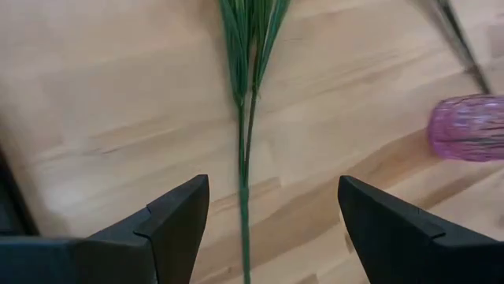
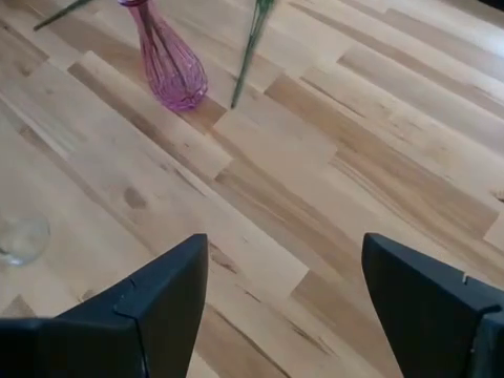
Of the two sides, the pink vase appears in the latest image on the left.
